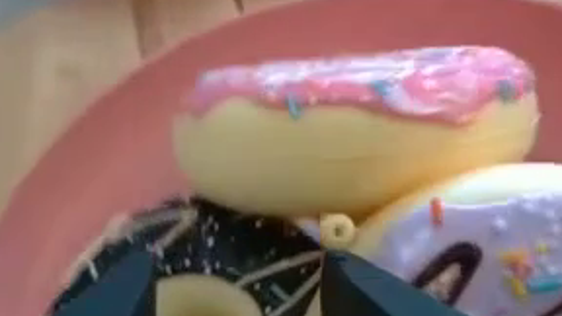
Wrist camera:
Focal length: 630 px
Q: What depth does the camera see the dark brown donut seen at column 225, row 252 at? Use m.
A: about 0.148 m
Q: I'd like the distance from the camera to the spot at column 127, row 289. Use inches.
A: about 3.3 in
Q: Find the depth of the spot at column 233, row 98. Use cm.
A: about 13.7 cm
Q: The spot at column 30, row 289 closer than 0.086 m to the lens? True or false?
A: false
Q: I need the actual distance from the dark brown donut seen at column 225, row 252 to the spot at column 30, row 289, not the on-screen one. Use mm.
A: about 69 mm
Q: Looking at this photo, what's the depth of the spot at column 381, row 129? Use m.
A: about 0.126 m
